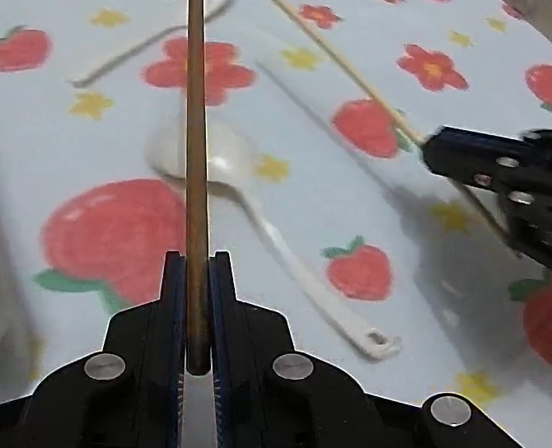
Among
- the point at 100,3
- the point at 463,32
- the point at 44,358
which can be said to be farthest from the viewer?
the point at 463,32

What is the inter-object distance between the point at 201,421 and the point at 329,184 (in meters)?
0.145

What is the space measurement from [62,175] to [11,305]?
0.253 feet

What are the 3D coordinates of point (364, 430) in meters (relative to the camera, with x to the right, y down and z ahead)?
(0.014, 0.031, 0.072)

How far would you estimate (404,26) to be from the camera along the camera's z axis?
0.395 m

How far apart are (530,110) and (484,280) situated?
18.0cm

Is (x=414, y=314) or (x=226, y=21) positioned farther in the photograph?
(x=226, y=21)

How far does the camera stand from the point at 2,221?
0.732ft

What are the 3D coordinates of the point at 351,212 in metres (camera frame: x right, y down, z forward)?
(0.041, -0.005, 0.271)

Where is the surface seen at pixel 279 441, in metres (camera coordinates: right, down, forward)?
(0.002, 0.034, 0.074)

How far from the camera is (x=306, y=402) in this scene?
7.8cm

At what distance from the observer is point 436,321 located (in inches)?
9.56

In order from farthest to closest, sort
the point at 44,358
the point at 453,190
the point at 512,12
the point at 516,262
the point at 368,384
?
the point at 512,12
the point at 453,190
the point at 516,262
the point at 368,384
the point at 44,358

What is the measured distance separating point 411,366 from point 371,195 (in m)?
0.099

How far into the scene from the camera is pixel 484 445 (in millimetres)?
67

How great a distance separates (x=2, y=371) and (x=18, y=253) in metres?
0.074

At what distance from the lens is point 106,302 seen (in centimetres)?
21.4

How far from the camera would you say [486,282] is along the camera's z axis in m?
0.262

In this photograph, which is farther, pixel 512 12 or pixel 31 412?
pixel 512 12

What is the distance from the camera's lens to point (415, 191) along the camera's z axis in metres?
0.290

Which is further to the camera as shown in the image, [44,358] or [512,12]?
[512,12]

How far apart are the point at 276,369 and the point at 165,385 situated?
0.019 metres

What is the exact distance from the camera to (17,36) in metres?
0.300
